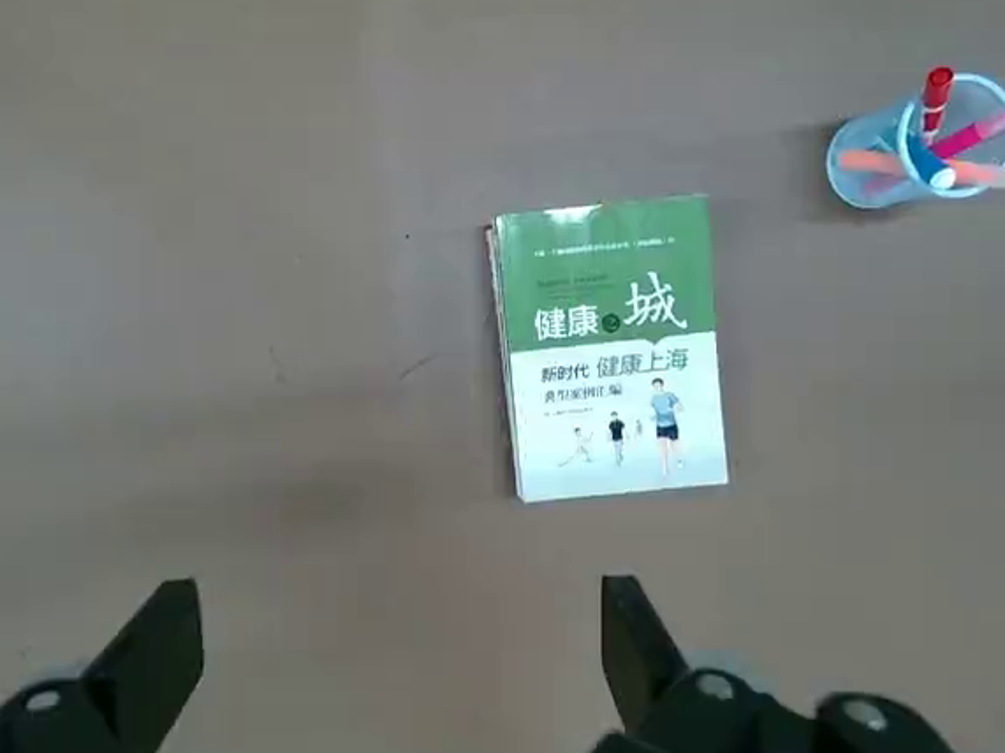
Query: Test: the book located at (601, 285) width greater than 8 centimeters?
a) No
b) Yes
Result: b
